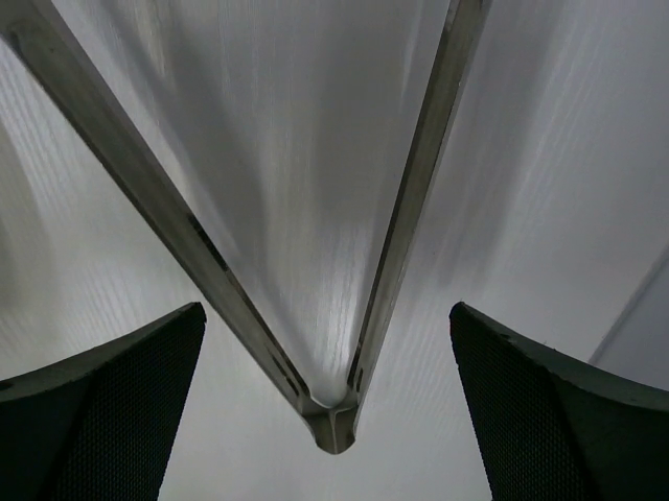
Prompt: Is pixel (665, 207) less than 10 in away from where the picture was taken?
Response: yes

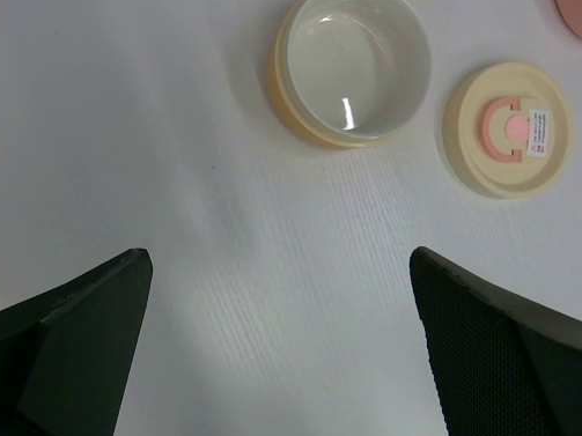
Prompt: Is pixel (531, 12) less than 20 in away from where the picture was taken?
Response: yes

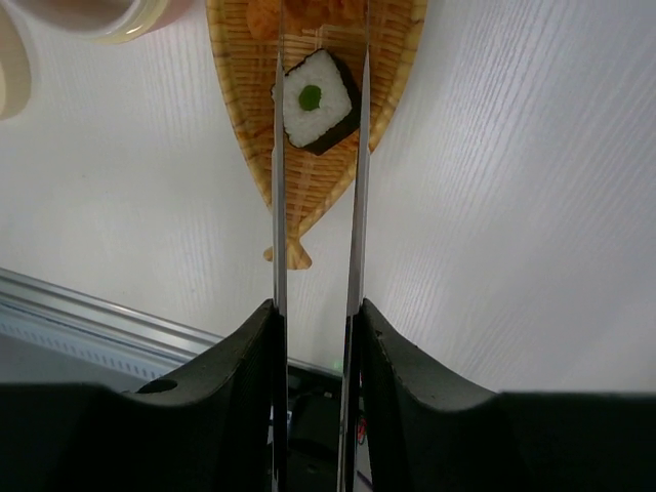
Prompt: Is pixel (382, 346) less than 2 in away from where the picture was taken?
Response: no

